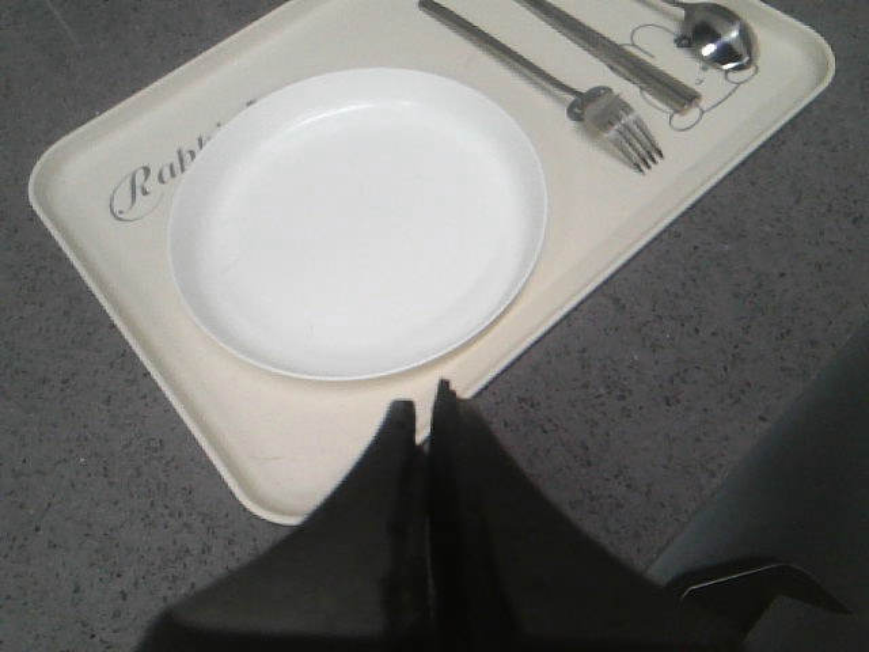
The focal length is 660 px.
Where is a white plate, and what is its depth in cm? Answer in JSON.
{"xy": [357, 224], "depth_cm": 34.0}
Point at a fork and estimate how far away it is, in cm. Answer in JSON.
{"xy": [607, 116], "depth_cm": 34.7}
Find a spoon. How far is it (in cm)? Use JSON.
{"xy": [716, 33], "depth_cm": 37.6}
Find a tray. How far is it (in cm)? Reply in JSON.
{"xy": [281, 435], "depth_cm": 29.0}
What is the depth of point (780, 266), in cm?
31.0
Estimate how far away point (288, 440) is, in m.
0.29
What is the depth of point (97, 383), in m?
0.31
